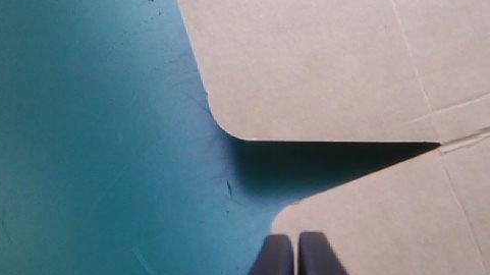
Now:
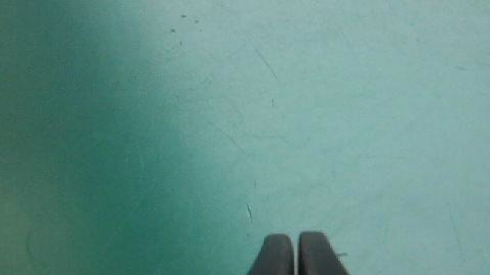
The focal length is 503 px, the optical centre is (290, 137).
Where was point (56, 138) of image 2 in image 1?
[28, 111]
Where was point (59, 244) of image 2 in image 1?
[33, 221]
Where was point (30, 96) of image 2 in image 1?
[0, 67]
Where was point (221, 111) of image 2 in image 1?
[201, 85]
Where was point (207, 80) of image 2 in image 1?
[186, 53]
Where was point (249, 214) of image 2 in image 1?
[229, 190]
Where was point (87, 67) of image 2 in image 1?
[60, 37]
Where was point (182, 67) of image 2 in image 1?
[160, 39]
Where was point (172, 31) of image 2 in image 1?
[149, 0]
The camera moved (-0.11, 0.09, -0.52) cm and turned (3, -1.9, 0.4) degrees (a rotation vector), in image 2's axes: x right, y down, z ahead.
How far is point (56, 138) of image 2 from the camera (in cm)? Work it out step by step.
Match in image 1: (28, 111)
Lens distortion: small
Without the rotation = (28, 111) rotated by (-3, 1.9, -0.4) degrees = (49, 139)
Disparity in x = 49 - 56 = -7 px, too small to triangulate
Depth: about 29.8 cm
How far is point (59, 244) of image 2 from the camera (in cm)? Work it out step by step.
Match in image 1: (33, 221)
Lens distortion: small
Without the rotation = (33, 221) rotated by (-3, 1.9, -0.4) degrees = (52, 248)
Disparity in x = 52 - 59 = -7 px, too small to triangulate
Depth: about 26.6 cm
